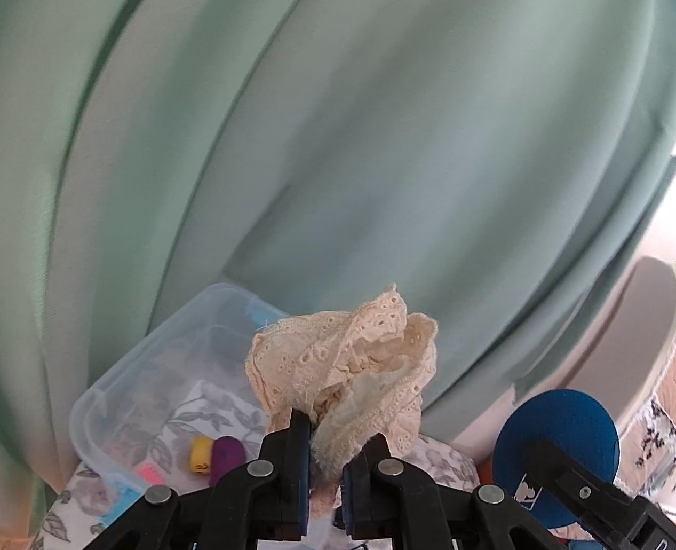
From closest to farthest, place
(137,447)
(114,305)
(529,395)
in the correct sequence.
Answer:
(137,447) < (114,305) < (529,395)

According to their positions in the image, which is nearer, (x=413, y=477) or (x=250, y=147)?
(x=413, y=477)

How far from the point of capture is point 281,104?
34.9cm

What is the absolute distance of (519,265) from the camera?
0.402m

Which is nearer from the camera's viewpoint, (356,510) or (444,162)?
(356,510)

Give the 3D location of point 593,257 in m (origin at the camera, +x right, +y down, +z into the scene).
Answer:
(0.375, -0.041, 0.380)

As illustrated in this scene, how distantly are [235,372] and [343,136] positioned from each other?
37.4cm

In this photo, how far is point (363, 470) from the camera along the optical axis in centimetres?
8.2

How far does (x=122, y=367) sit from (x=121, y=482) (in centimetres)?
10.9

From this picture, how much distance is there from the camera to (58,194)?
18.3 centimetres

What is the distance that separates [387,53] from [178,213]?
0.327 metres

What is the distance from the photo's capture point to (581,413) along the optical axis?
0.127 meters

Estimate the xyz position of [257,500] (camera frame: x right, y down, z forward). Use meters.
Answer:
(-0.020, 0.056, 0.067)

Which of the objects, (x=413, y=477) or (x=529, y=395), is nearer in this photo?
(x=413, y=477)

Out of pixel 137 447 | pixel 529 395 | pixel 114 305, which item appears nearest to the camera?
pixel 137 447

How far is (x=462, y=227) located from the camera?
41.6 centimetres

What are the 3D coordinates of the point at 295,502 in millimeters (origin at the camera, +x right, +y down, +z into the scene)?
(-10, 56, 67)

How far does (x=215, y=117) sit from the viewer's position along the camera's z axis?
0.327 m

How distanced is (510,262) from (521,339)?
5.23 inches

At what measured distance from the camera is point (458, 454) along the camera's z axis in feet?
1.907

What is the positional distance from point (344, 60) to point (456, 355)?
0.435 metres

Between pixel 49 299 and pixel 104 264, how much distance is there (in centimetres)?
9.6

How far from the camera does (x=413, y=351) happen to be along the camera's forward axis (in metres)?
0.117
